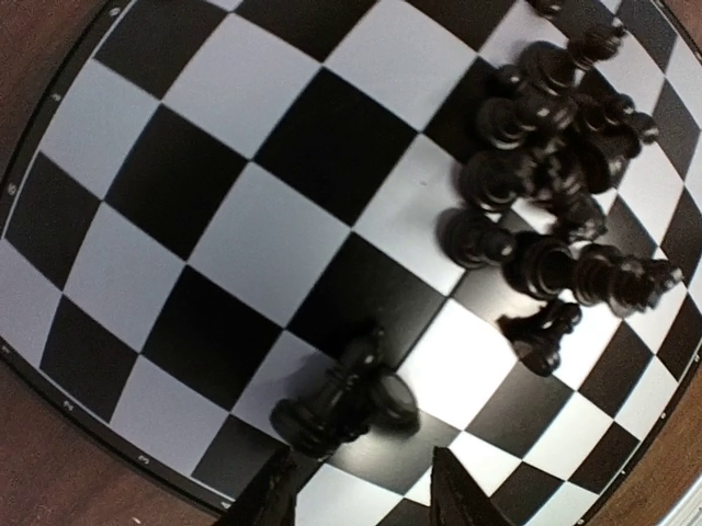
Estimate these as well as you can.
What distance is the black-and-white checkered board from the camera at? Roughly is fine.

That's 9cm.

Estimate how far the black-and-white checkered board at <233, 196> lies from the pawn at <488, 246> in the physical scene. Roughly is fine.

Roughly 6cm in a straight line.

